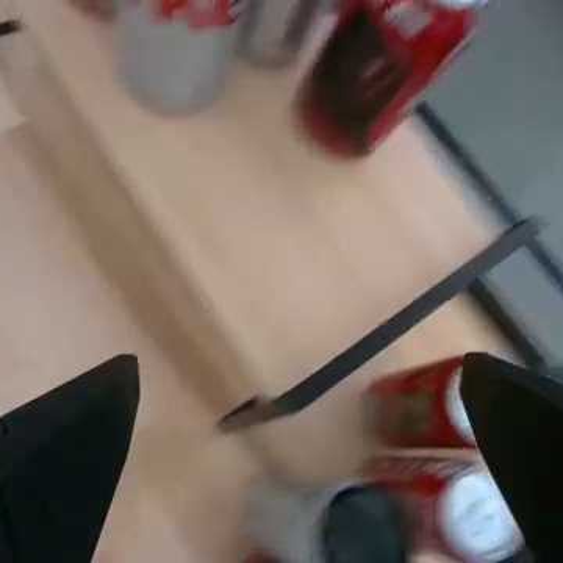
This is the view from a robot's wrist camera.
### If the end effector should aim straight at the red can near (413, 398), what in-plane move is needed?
The offset is 9.7 centimeters to the right and 14.6 centimeters down.

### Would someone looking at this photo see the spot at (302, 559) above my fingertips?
No.

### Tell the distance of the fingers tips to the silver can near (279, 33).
26.0 centimeters from the fingertips.

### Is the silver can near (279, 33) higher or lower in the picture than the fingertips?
The silver can near (279, 33) is higher in the picture.

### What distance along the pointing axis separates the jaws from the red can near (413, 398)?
Looks like 21.3 centimeters.

